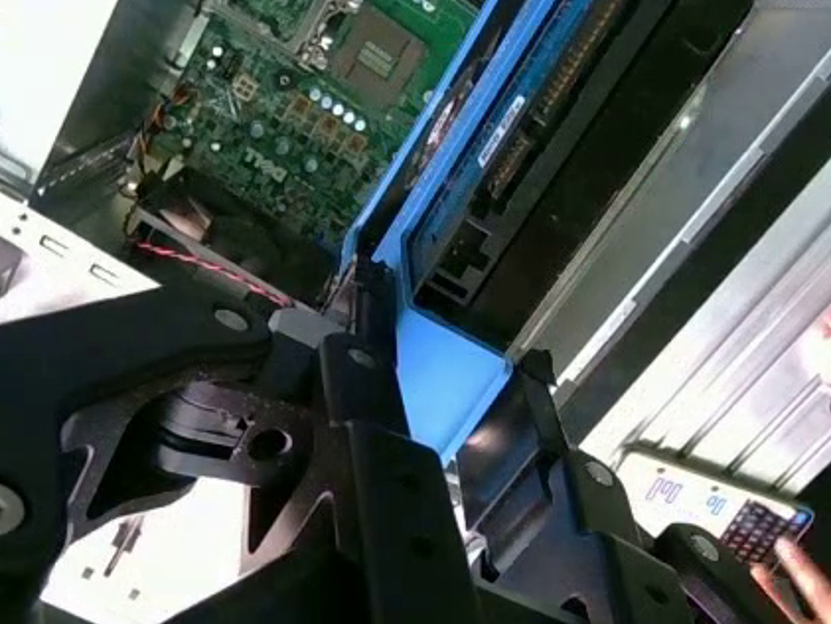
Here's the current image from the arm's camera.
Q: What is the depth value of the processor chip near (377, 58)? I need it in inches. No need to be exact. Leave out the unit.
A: 17
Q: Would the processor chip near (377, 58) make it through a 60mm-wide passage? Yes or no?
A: yes
